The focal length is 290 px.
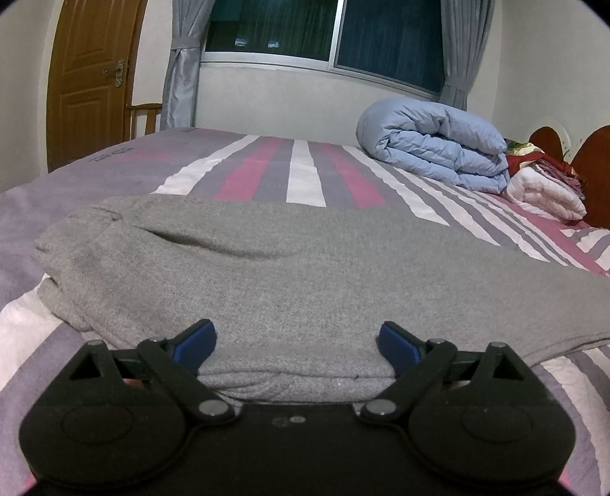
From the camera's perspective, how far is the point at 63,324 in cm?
13.1

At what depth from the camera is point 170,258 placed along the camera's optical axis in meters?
0.176

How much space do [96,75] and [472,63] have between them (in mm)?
2428

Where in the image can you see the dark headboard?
(595, 168)

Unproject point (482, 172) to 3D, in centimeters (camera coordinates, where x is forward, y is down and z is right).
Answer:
(80.9, -31.2, 64.6)

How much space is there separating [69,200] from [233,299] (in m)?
0.323

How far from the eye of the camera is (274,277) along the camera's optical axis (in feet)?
0.611

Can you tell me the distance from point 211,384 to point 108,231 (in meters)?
0.141

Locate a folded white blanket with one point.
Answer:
(545,191)

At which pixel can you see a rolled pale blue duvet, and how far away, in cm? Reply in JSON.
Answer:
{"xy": [431, 145], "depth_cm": 77.7}

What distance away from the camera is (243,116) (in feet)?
4.836

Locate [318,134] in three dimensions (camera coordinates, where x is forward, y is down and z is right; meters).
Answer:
(1.567, -0.748, 0.115)

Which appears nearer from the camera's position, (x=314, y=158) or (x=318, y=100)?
(x=314, y=158)

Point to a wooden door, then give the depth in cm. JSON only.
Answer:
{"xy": [92, 76], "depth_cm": 114.3}

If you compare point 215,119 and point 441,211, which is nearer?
point 441,211

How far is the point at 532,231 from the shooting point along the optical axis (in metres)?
0.509

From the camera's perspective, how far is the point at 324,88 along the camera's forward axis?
4.736 ft

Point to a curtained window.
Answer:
(336, 31)

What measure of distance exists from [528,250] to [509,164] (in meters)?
0.664

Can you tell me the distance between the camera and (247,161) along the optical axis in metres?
0.579

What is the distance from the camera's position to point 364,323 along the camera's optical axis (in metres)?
0.160

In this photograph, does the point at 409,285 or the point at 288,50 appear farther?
the point at 288,50
